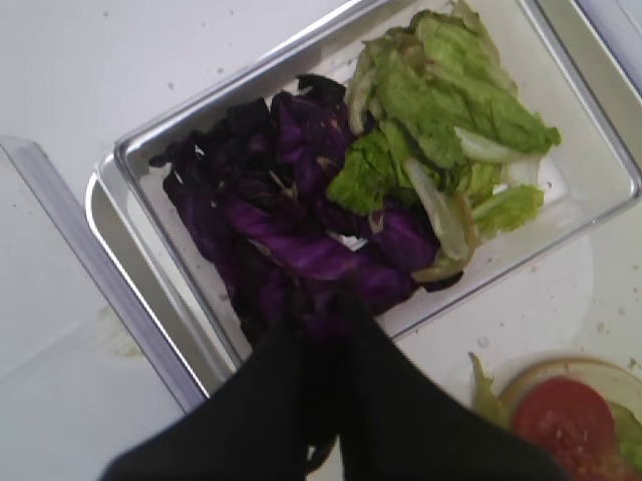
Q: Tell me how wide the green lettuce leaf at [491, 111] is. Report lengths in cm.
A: Edge to edge, the green lettuce leaf at [491, 111] spans 2.3 cm.
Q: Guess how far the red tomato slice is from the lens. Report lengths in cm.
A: As far as I can tell, the red tomato slice is 23.0 cm from the camera.
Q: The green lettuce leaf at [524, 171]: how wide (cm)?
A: Side to side, the width of the green lettuce leaf at [524, 171] is about 1.9 cm.
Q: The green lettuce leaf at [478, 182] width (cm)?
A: Edge to edge, the green lettuce leaf at [478, 182] spans 1.8 cm.
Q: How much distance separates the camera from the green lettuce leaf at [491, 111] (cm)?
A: Relative to the camera, the green lettuce leaf at [491, 111] sits at a depth of 23.3 cm.
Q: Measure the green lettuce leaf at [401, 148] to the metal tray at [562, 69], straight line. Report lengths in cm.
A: A string stretched from the green lettuce leaf at [401, 148] to the metal tray at [562, 69] would measure 9.8 cm.
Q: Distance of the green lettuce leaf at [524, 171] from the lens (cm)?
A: Along the camera's viewing axis, the green lettuce leaf at [524, 171] is 25.0 cm out.
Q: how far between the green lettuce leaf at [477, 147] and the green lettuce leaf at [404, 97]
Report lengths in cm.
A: The actual distance between the green lettuce leaf at [477, 147] and the green lettuce leaf at [404, 97] is close to 4.5 cm.
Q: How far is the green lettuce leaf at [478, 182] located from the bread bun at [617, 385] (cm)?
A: The Euclidean distance from the green lettuce leaf at [478, 182] to the bread bun at [617, 385] measures 11.9 cm.
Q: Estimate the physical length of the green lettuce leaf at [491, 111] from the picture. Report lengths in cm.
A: The longest side of the green lettuce leaf at [491, 111] is approximately 6.7 cm.
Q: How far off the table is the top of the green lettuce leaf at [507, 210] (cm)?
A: The top of the green lettuce leaf at [507, 210] is 2.0 cm above the table.
